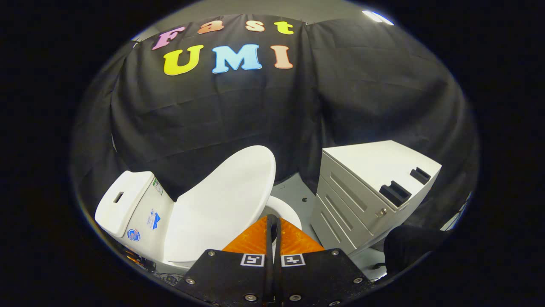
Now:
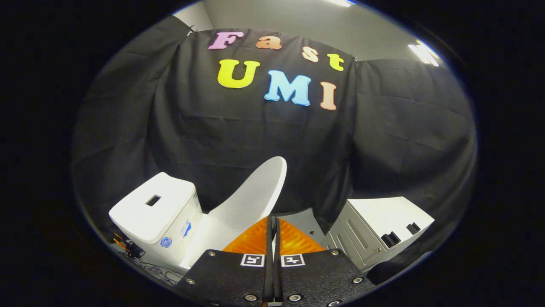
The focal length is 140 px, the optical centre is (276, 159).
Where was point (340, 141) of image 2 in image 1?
[306, 98]
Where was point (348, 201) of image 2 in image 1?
[324, 151]
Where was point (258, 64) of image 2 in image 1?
[201, 46]
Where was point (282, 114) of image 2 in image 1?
[235, 83]
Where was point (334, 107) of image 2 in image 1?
[290, 65]
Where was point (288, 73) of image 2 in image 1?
[233, 46]
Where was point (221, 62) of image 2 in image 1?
[165, 56]
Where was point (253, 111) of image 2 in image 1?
[204, 88]
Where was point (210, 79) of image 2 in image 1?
[157, 73]
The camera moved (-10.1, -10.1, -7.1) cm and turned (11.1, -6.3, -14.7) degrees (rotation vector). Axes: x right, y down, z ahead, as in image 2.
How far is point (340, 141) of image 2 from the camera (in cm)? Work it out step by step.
In image 1: (306, 98)
Lens distortion: too large to triangulate
Depth ≈ 117.9 cm
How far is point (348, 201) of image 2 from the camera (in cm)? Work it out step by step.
In image 1: (324, 151)
Lens distortion: too large to triangulate
Depth ≈ 54.8 cm
